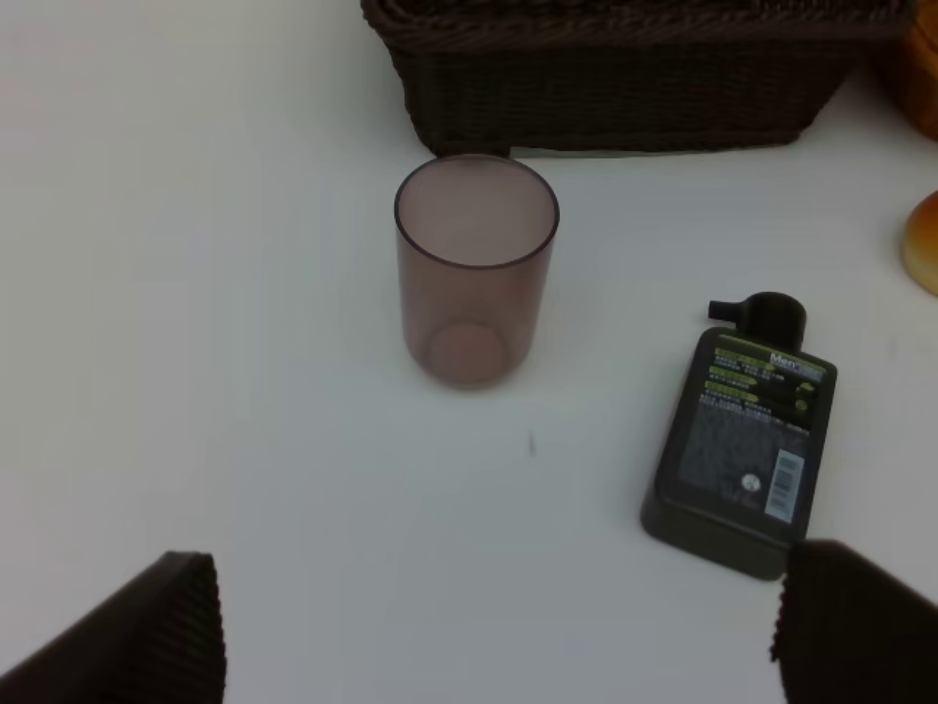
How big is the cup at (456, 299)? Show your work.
Real size ≈ 10.8 cm
Edge pixels: (439, 380), (489, 156)
Size in the image = √((489 - 439)² + (380 - 156)²) = 230 px
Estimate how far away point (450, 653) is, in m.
0.36
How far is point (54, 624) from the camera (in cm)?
36.4
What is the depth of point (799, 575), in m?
0.12
